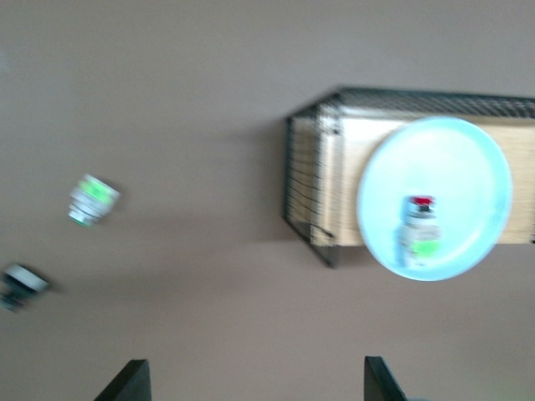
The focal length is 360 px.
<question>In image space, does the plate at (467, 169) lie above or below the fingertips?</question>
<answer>above</answer>
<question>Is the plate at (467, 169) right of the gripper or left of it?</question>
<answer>right</answer>
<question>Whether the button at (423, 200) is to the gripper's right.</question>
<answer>yep</answer>
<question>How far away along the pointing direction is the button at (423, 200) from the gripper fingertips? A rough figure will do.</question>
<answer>approximately 25 centimeters</answer>
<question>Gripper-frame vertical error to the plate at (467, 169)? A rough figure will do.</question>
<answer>up: 11 centimeters</answer>
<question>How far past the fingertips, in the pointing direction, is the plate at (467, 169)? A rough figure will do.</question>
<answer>approximately 27 centimeters</answer>
